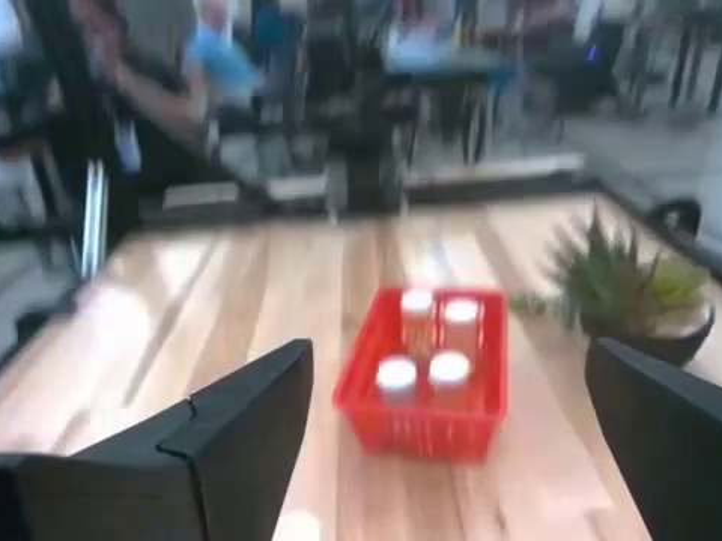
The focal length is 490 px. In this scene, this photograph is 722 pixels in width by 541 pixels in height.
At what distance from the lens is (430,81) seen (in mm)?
1239

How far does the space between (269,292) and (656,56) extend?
4.089m

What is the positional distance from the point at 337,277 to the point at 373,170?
207mm

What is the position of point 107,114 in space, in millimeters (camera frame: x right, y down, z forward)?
(-347, -215, 704)

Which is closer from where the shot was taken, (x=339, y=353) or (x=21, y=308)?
(x=339, y=353)

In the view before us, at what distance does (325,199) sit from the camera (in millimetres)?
770

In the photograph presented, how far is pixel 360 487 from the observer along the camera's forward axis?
0.327m

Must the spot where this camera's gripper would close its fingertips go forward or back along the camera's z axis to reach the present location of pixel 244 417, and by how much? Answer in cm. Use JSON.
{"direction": "back", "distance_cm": 3.4}

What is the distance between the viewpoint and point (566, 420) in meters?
0.355

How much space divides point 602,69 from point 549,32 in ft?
1.724

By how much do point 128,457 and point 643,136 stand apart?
4340 millimetres

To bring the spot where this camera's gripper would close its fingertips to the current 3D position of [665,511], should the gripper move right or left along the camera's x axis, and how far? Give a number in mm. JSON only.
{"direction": "right", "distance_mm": 30}

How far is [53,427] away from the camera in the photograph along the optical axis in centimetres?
41.8

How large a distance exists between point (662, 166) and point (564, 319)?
3187 millimetres

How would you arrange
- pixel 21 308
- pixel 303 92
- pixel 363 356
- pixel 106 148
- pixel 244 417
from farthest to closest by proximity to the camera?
pixel 106 148
pixel 21 308
pixel 303 92
pixel 363 356
pixel 244 417

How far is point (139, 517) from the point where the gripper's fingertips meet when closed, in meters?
0.071

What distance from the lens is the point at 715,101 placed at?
3.558m

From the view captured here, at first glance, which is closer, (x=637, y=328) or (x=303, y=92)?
(x=637, y=328)

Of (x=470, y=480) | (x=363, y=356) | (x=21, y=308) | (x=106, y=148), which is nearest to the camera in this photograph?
(x=470, y=480)

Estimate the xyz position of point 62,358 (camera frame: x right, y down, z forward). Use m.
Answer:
(-0.294, 0.087, 0.507)

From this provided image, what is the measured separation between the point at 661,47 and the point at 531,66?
3.250 ft

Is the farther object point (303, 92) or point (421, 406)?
point (303, 92)

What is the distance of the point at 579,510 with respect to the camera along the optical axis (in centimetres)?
29.0

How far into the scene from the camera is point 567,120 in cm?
387.5

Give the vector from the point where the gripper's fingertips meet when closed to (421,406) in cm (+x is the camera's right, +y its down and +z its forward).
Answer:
(2.4, 7.9, 24.1)

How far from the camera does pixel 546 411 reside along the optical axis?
1.205 ft

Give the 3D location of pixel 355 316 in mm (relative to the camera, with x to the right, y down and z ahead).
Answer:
(-4, 48, 512)
